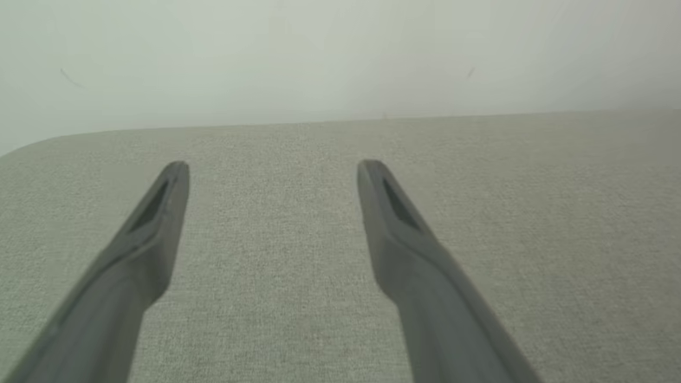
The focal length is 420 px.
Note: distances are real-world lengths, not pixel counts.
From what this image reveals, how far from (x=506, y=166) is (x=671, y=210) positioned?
0.12 m

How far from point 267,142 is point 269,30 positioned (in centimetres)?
21.9

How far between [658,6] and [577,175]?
0.42 m

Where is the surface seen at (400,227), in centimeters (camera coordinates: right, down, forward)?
(1.2, 0.7, 8.9)

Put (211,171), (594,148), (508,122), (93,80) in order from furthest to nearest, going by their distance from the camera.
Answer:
(93,80) > (508,122) > (594,148) > (211,171)

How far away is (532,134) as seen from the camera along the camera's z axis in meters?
0.44

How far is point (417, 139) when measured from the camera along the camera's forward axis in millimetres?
431

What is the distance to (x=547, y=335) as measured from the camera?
0.839ft

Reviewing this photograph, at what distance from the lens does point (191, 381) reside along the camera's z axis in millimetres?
218

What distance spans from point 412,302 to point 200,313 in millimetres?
201

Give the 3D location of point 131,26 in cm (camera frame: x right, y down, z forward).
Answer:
(-28.3, -22.6, 52.0)

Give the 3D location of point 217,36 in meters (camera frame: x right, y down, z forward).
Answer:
(-0.168, -0.214, 0.548)

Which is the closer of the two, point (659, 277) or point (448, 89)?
point (659, 277)

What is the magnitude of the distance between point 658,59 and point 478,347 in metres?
0.78

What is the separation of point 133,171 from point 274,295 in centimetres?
21.0

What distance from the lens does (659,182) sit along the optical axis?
0.38 metres

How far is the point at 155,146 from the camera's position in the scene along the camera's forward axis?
0.42 m

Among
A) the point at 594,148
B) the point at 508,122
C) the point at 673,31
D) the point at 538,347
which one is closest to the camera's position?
the point at 538,347

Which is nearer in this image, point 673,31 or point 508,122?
point 508,122

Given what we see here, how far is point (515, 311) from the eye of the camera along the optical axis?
0.872 feet

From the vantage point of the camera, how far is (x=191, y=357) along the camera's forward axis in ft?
0.75

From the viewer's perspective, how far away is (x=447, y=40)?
23.79 inches

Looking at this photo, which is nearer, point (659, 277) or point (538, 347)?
point (538, 347)
